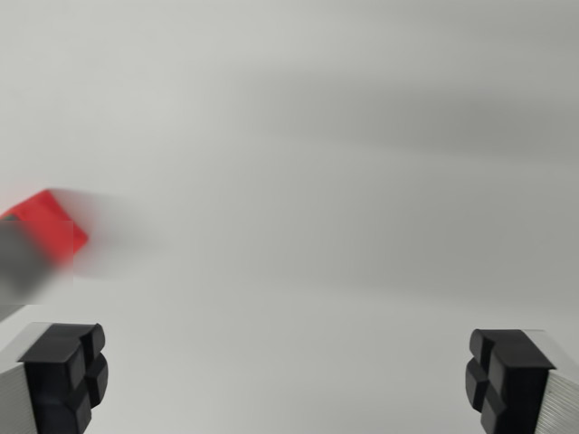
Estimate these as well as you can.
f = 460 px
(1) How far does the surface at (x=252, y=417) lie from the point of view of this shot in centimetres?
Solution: 45.6
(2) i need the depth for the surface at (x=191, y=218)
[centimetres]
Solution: 39.0
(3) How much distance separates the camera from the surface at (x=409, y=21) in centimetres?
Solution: 34.9
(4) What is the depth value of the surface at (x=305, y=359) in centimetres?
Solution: 43.8
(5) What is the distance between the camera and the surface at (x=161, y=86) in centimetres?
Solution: 35.7
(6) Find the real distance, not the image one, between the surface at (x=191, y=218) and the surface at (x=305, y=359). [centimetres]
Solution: 17.3
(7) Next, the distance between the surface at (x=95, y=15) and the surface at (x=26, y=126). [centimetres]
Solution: 10.3
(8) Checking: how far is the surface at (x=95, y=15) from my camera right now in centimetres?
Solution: 34.1
